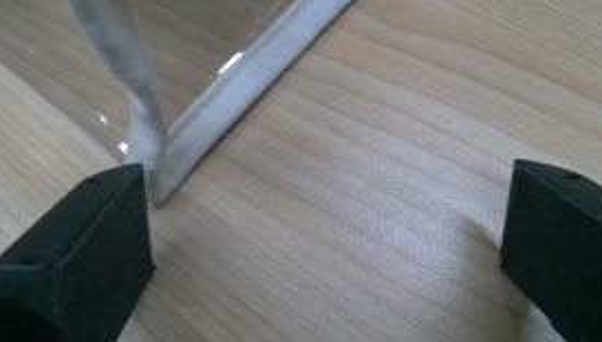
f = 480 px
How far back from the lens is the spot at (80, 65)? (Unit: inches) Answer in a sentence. The depth of the spot at (80, 65) is 5.8 in.
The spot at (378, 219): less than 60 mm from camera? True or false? false
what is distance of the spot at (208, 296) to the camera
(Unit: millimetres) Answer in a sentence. From the lens, the spot at (208, 296) is about 116 mm away.
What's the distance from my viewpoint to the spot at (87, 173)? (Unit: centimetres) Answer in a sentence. Along the camera's viewing axis, the spot at (87, 173) is 12.7 cm out.
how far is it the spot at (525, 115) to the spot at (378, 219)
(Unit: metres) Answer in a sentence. The 3D distance between the spot at (525, 115) and the spot at (378, 219) comes to 0.057 m.
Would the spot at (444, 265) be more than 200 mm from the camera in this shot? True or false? false
